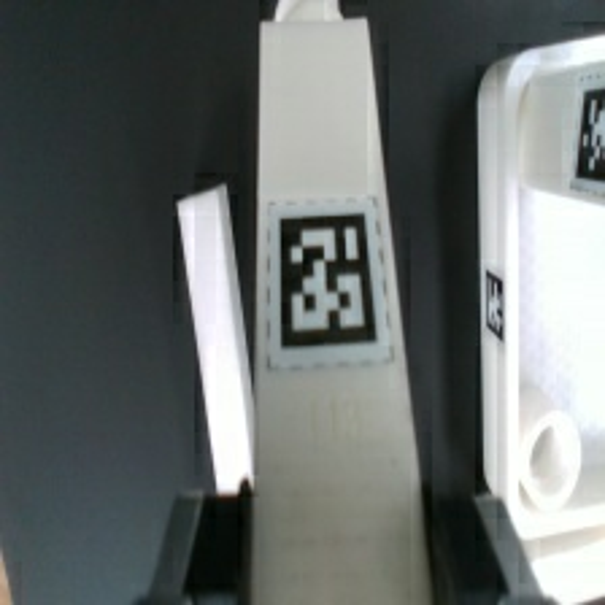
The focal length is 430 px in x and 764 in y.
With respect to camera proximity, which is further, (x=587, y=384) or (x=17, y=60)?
(x=587, y=384)

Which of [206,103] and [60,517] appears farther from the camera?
[60,517]

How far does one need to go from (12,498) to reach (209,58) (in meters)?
0.196

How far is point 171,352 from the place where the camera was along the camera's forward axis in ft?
0.840

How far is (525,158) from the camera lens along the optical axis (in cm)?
21.5

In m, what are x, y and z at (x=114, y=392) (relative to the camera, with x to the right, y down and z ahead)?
(-0.116, 0.032, 0.258)

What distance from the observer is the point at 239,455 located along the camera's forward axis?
233 mm

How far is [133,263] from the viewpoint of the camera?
0.817ft

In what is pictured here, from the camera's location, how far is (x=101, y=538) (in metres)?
0.270

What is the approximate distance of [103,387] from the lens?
0.258 metres

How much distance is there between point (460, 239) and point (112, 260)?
0.204m

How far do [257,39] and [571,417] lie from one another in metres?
0.228

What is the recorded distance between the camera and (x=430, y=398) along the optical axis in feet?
0.867

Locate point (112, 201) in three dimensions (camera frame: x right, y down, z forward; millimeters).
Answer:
(-111, -31, 244)

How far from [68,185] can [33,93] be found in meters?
0.033

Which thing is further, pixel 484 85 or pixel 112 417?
pixel 112 417

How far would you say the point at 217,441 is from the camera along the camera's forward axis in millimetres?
232

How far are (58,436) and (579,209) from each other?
31.9 cm

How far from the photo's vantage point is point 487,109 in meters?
0.233

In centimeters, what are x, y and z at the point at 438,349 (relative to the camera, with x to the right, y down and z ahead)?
(8.1, 1.8, 26.0)

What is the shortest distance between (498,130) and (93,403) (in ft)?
0.810
